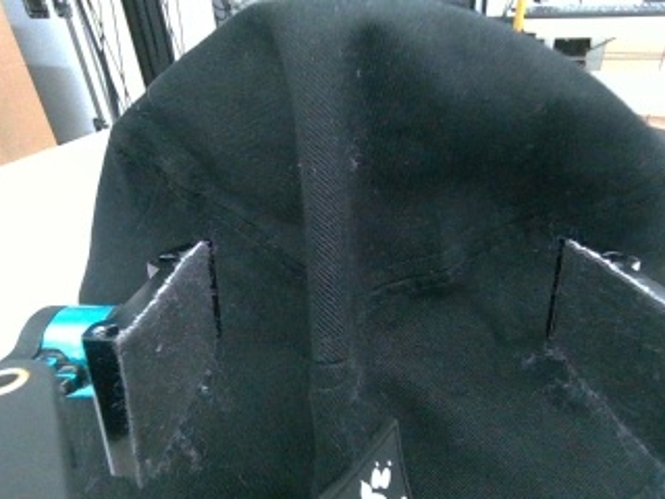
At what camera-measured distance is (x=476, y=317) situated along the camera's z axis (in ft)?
0.429

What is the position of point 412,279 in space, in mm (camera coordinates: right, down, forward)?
(22, 8, 127)

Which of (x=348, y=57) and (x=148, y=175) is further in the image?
(x=148, y=175)

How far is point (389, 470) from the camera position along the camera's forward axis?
114 mm

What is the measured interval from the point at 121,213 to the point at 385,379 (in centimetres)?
10.4

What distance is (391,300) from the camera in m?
0.128

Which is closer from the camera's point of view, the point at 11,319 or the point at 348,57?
the point at 348,57

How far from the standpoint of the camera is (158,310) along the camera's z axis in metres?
0.075

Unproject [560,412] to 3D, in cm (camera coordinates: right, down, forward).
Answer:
(6.3, 4.5, 12.4)

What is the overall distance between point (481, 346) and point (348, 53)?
8.8 cm

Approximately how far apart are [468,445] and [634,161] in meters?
0.086

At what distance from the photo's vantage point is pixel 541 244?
111mm

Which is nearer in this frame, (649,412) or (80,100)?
(649,412)

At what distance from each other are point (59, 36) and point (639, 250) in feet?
7.649

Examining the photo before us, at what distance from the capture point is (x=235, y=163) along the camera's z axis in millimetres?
138

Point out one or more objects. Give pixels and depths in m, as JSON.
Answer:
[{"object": "hat", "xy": [395, 156], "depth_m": 0.108}]

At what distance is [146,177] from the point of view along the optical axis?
148mm

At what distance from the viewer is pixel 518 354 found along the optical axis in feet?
0.428
